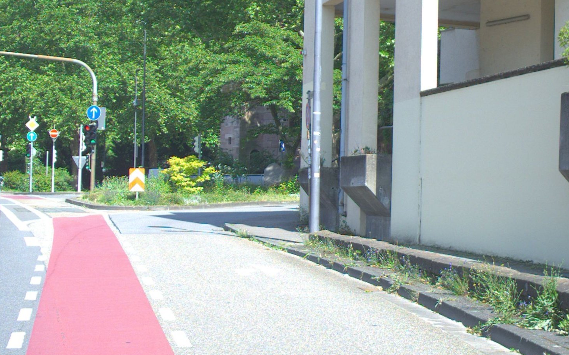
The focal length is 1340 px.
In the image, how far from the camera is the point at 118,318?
13478 millimetres

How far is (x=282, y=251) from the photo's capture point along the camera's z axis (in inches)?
948

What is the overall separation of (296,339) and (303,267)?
27.2 ft

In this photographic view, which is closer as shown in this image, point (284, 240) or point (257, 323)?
point (257, 323)

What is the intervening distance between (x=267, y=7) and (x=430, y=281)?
45260 millimetres

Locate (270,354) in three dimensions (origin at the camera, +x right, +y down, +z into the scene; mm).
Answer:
(-117, 1442, 10994)

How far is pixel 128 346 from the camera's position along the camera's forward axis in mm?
11418

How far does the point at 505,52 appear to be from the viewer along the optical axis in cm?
3008

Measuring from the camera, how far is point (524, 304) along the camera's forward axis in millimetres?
12784

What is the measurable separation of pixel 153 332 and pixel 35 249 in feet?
38.4

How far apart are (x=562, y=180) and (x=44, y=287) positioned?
737 cm

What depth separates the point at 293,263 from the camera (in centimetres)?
2101

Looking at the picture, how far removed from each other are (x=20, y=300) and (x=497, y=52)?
58.2ft

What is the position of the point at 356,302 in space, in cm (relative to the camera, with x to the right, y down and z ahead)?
(81, 140, 1515)

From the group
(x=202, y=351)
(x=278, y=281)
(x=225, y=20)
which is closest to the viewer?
(x=202, y=351)

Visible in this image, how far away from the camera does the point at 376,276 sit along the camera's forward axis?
1800 centimetres

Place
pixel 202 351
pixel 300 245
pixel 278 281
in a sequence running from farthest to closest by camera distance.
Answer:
pixel 300 245 → pixel 278 281 → pixel 202 351

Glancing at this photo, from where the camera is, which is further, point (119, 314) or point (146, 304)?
point (146, 304)

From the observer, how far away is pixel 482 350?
37.2 feet

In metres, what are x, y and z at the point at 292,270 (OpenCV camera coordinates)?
(0.12, 1.37, 19.76)

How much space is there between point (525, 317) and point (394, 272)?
6043 millimetres

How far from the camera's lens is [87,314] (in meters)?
13.8

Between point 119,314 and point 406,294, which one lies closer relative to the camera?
point 119,314
